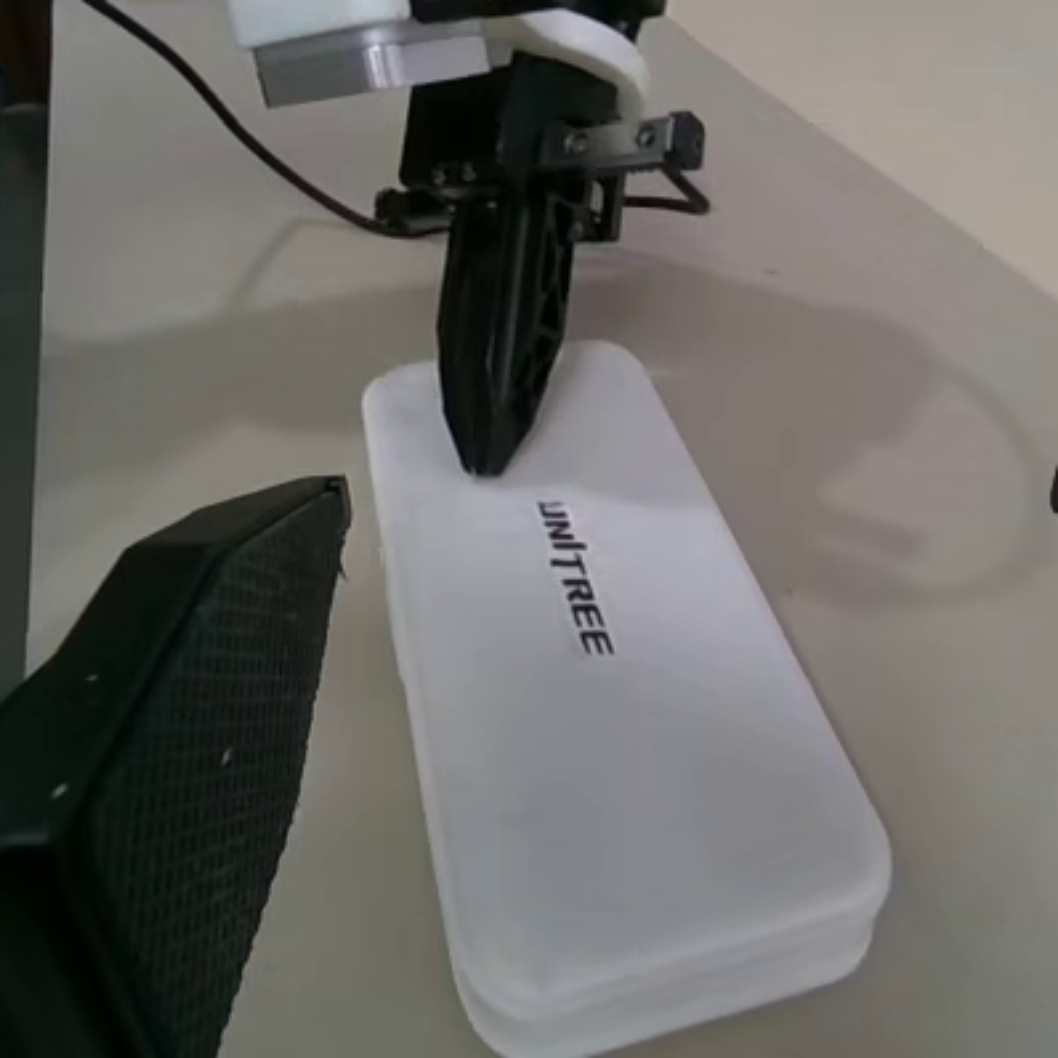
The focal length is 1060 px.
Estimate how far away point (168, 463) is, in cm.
31.7
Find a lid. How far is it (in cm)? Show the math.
Pixel: (570, 618)
Edge pixels: (409, 707), (783, 635)
Size in the image = √((783 − 409)² + (707 − 635)²) = 381 px
True size ≈ 8.6 cm
Distance from the camera = focal length × true size ÷ size in the image = 1060 × 8.6 ÷ 381 = 23.9 cm
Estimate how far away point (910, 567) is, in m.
0.288
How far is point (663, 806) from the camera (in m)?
0.209
